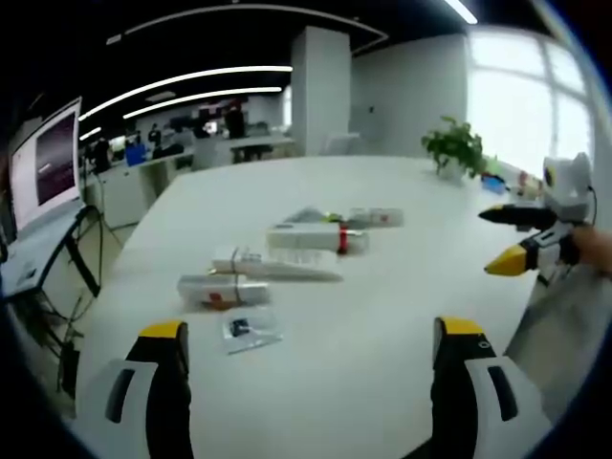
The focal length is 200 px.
If you reflected this image in a mirror held along its side edge, would the reflection show the white bottle located at x=279, y=263 to the right or left of the green plant?
Answer:
right
Looking from the camera, should the label 'the white bottle located at x=279, y=263 is on the right of the green plant' be rejected?
Answer:
yes
Considering only the green plant and the white bottle located at x=279, y=263, is the green plant in the foreground or the background?
Answer:
the background
If the arm drove the camera straight at either of the green plant or the white bottle located at x=279, y=263 at the same speed, which would leave less time to stop before impact?
Answer:
the white bottle
Sliding a ruler held flat across the picture from its top edge downward, which of the white bottle located at x=279, y=263 or the green plant does the ruler reach first?
Answer:
the green plant
